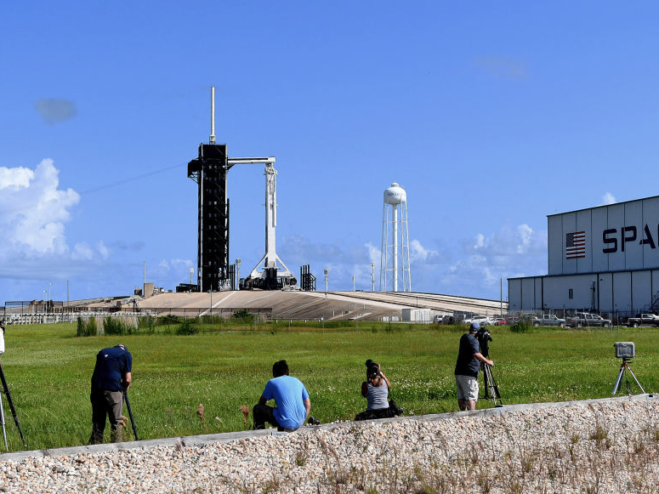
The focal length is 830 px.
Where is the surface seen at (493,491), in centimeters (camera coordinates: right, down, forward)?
(196, 293, 986)

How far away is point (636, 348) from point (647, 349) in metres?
0.99

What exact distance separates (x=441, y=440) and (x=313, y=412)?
14.4 feet

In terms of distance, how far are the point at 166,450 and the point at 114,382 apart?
5.23ft

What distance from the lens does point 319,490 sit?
32.0 ft

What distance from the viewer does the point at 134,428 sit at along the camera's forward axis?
1233 centimetres

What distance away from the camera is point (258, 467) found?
1078 cm

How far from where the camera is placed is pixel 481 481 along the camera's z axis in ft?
33.4

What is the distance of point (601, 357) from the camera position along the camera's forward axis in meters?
31.4

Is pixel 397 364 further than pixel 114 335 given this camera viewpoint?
No

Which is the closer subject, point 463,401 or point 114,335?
point 463,401

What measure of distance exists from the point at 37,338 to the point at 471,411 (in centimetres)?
4382

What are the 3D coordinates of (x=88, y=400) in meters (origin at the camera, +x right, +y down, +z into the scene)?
(-5.37, 3.43, 18.65)

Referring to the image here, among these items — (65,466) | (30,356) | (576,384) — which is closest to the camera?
(65,466)

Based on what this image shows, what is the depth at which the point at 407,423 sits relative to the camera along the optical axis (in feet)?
43.0

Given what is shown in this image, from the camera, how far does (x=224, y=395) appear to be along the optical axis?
19213 mm

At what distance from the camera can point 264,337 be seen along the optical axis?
2051 inches

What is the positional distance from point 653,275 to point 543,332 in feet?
75.2

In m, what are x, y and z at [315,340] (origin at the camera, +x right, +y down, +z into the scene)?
(-0.83, 5.38, 47.74)

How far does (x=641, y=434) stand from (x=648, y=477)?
10.5 feet

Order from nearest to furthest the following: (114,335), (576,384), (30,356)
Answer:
(576,384), (30,356), (114,335)

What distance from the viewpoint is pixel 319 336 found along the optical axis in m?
53.4

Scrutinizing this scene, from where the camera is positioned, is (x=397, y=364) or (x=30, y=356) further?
(x=30, y=356)
